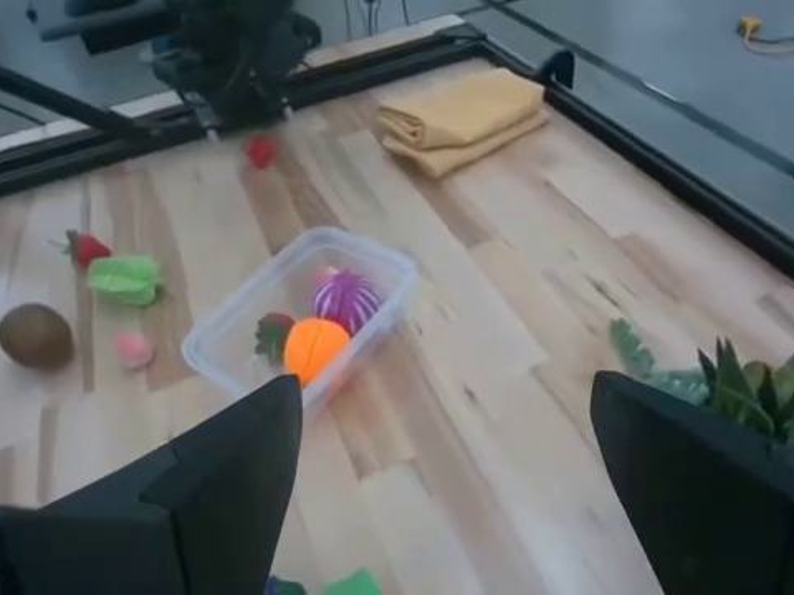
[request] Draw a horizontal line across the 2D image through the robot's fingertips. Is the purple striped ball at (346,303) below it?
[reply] No.
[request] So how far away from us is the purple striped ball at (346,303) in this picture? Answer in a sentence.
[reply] I'd say 0.432 m.
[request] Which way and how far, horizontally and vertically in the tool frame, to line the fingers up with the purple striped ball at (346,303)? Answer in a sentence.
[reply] Shift 0.052 m left and 0.098 m down.
